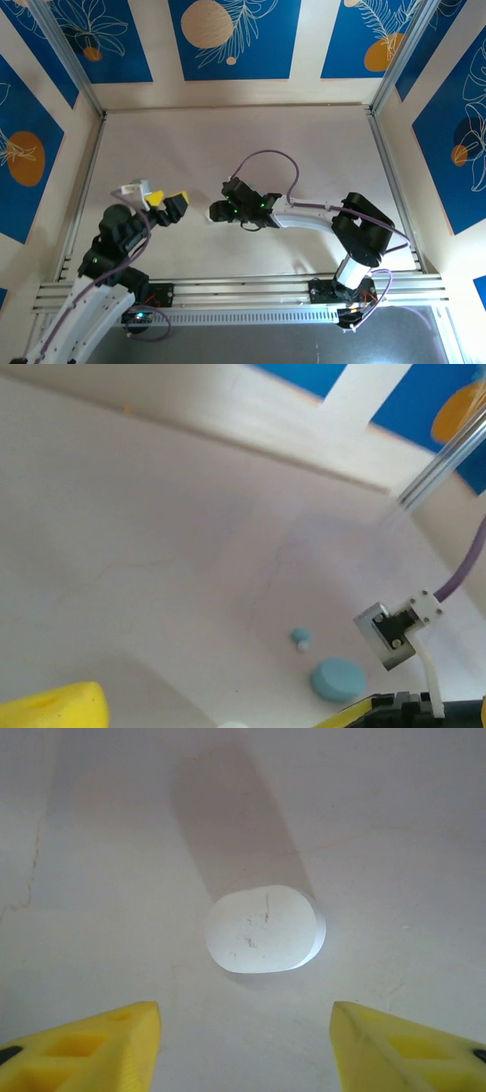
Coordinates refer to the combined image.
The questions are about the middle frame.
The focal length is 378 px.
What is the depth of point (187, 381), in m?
0.58
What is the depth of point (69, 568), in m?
0.34
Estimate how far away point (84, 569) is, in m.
0.35
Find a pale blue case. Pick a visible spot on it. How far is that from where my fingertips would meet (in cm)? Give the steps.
Where the fingertips would meet: pixel (294, 699), depth ≈ 9.4 cm
Pale blue case: pixel (337, 677), depth ≈ 39.8 cm
Ahead = object depth - fingertip depth = 39.8 - 9.4 = 30.4 cm
Right of the fingertips ≈ 5.1 cm
Down from the fingertips ≈ 9.0 cm
Total distance = √(ahead² + right² + down²) = √(30.4² + 5.1² + 9.0²) = 32.1 cm
